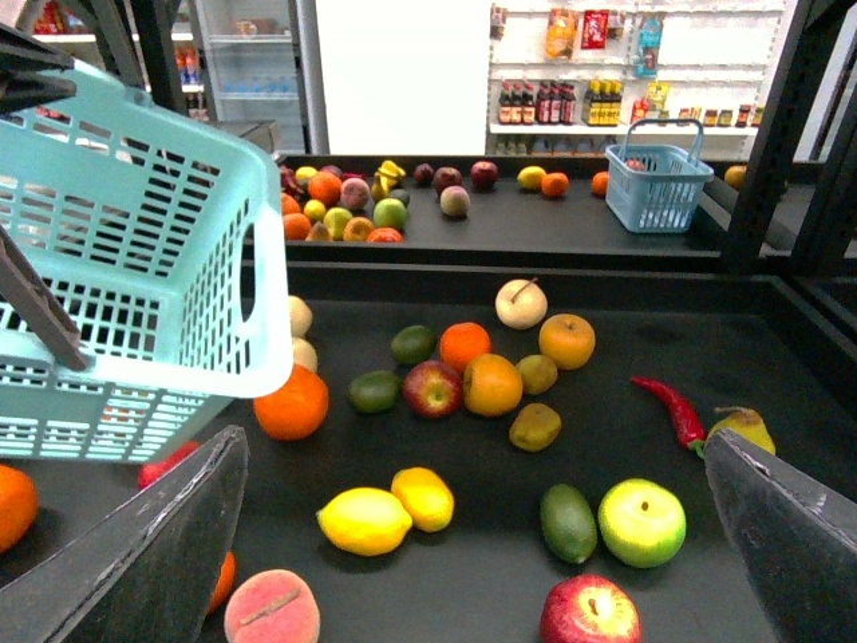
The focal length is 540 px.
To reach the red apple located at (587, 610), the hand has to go right.
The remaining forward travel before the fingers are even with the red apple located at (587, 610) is 18.8cm.
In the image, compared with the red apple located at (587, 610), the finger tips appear higher.
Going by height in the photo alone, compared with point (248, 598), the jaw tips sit higher.
